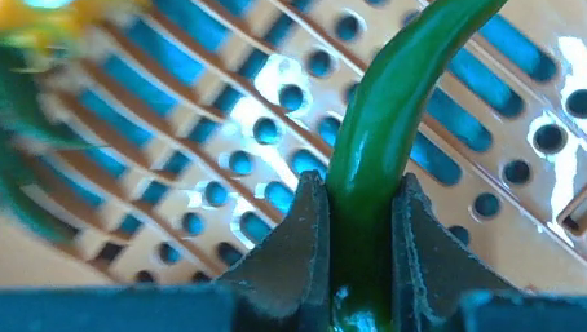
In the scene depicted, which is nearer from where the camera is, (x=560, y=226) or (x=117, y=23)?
(x=560, y=226)

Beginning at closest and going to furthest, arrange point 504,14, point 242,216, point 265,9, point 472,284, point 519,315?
point 519,315, point 472,284, point 504,14, point 265,9, point 242,216

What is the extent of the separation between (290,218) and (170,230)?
122mm

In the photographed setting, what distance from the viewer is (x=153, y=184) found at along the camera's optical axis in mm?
224

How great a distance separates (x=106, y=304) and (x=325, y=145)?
169 mm

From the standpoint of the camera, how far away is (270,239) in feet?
0.331

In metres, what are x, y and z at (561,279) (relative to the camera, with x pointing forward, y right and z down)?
(0.188, 0.094, 0.040)

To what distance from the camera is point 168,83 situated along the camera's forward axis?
0.209 metres

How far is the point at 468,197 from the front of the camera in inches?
7.55

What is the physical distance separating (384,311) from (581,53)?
0.114 metres

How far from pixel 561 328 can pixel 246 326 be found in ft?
0.072

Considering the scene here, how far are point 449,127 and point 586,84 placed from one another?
0.156ft

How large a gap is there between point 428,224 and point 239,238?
124mm

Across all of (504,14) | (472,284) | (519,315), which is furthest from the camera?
(504,14)

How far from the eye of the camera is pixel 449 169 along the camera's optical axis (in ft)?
0.632

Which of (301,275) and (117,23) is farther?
(117,23)

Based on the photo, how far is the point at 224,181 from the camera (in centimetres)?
21.3

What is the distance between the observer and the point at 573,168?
17.9 centimetres

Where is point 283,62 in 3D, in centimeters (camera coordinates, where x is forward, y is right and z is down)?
(19.9, -0.3, -3.7)

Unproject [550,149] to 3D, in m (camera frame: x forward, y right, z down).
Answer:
(0.181, 0.088, -0.005)

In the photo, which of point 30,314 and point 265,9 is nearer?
point 30,314

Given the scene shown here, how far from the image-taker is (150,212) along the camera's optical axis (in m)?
0.225

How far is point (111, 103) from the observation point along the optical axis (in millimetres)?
216
